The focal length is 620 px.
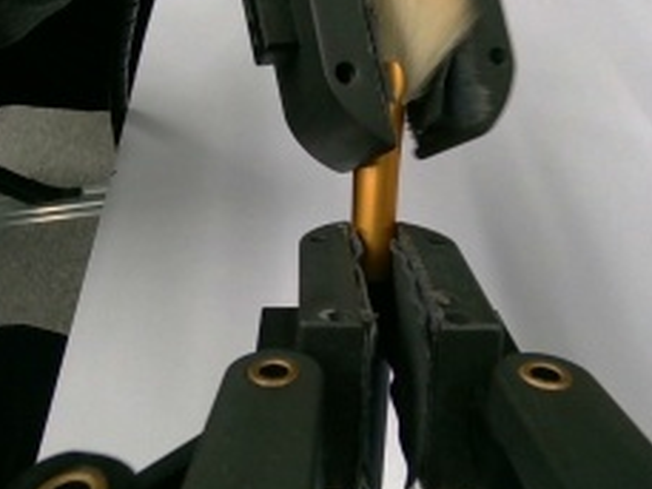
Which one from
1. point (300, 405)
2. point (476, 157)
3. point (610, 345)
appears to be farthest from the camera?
point (476, 157)

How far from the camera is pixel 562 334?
225 mm

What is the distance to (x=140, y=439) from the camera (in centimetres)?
21.9

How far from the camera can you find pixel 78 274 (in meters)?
1.129

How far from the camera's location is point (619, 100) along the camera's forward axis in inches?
12.15

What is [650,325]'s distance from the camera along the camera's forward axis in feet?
0.730

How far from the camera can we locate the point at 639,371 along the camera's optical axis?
212 mm

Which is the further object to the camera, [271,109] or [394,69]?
[271,109]

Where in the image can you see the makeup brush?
(377,189)

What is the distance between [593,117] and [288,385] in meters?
0.282

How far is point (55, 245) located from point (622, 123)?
1.115 m

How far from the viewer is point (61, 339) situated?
1.263ft

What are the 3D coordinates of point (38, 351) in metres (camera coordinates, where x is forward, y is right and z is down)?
(0.370, -0.174, 0.064)

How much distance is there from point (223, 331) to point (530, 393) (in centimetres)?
19.3

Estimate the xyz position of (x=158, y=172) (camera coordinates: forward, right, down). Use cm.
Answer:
(31.7, -8.7, -3.8)

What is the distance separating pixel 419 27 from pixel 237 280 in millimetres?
182

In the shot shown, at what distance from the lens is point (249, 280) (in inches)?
10.29

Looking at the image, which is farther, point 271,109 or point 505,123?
point 271,109
